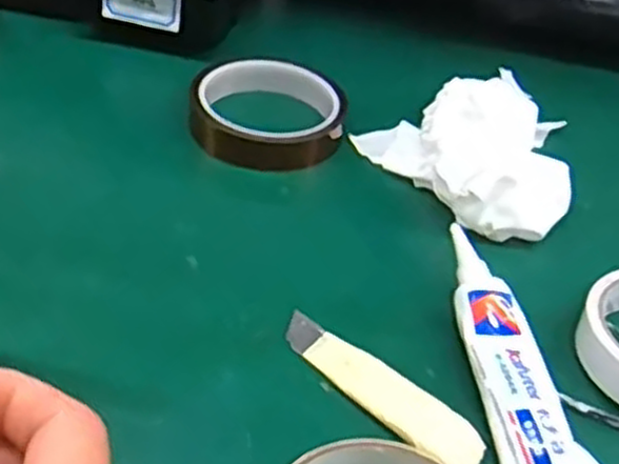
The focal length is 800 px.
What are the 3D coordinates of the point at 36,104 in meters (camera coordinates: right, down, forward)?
(-0.174, -0.081, 0.509)

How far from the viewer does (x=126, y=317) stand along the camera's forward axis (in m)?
0.356

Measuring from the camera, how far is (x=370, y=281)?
0.384 metres

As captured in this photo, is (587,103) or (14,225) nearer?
(14,225)

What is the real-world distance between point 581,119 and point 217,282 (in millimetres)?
279

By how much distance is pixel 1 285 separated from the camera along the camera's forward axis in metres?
0.355

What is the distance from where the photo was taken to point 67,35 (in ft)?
1.798

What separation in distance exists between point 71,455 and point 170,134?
30.8 centimetres

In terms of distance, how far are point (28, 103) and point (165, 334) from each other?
0.234m

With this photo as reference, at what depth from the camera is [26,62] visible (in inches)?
21.00

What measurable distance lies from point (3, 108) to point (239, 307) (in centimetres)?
23.5

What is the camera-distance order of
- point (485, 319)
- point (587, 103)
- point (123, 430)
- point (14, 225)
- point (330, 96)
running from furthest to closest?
point (587, 103) > point (330, 96) > point (14, 225) > point (485, 319) > point (123, 430)

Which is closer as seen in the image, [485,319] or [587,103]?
[485,319]

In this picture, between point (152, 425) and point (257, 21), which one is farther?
point (257, 21)

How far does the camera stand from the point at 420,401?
1.084 ft

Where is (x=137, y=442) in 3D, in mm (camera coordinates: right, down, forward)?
(-66, 80, 301)

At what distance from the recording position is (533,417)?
0.317 metres

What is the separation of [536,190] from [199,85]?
19.9 centimetres

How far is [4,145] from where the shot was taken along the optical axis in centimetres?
45.7

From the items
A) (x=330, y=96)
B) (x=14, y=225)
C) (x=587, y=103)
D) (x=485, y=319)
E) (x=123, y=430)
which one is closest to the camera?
(x=123, y=430)

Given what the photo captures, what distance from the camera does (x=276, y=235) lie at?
40.9 cm

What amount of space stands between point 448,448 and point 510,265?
0.415 ft

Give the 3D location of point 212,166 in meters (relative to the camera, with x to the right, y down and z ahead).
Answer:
(-0.055, -0.037, 0.453)
